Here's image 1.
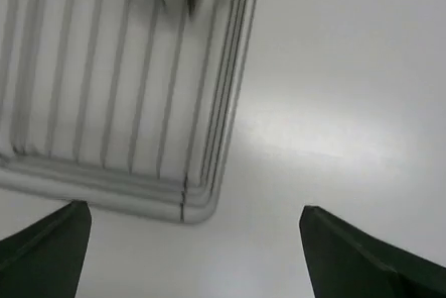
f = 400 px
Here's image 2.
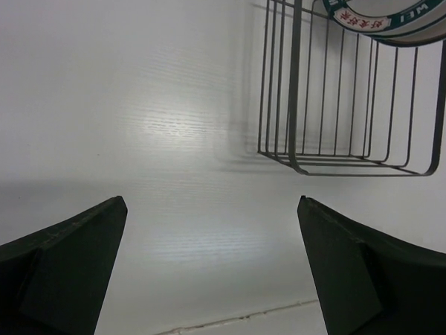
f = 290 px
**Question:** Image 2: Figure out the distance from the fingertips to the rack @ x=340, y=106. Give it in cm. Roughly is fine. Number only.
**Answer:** 36

